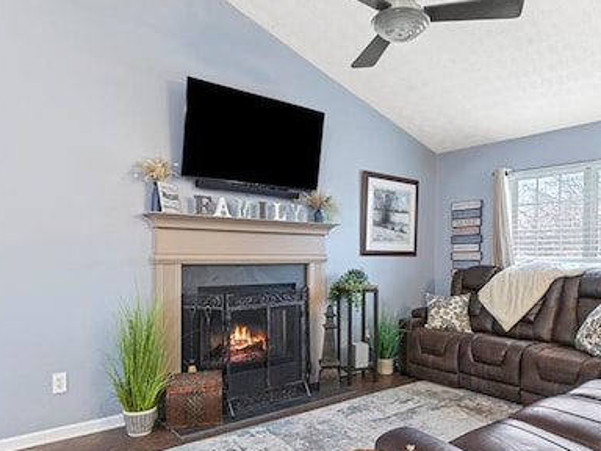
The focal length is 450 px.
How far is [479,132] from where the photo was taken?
478 cm

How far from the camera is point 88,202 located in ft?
10.8

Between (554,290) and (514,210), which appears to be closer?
(554,290)

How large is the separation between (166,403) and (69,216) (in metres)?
1.41

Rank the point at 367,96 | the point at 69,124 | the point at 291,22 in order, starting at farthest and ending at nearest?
the point at 367,96 → the point at 291,22 → the point at 69,124

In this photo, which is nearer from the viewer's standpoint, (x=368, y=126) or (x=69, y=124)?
(x=69, y=124)

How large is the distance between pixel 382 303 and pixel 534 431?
3044 millimetres

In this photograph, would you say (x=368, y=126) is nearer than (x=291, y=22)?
No

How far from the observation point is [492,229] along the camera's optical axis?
480 centimetres

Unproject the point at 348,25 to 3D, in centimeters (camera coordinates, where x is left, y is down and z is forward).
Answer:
(-41, -162, 376)

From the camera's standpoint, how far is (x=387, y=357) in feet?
14.4

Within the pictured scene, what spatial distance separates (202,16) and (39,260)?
221cm

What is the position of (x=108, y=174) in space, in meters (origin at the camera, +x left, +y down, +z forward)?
(1.31, -0.34, 3.37)

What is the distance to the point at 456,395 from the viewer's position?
143 inches

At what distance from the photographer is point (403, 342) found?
4409mm

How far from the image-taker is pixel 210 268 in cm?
373

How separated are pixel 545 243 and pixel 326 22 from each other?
10.0ft

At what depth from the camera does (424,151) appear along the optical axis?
5.40 m

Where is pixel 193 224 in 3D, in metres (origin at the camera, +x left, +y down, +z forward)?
(0.79, 0.00, 3.56)

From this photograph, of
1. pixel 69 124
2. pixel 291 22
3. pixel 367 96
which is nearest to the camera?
pixel 69 124

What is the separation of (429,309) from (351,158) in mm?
1742

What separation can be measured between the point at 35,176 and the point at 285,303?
198cm

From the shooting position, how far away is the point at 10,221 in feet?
9.93
